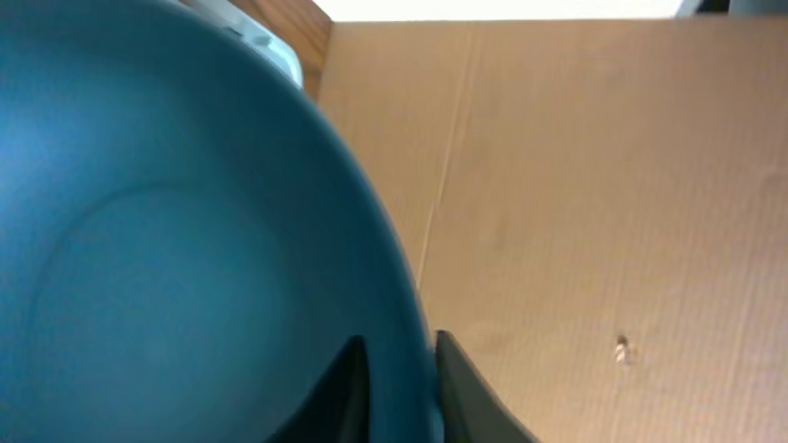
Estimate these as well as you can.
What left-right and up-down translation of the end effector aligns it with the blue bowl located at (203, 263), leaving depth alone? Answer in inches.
left 2.4, up 0.2
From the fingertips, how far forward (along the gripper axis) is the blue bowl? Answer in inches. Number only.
1.5
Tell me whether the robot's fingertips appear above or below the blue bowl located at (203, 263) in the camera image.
below
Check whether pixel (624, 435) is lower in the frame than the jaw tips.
yes
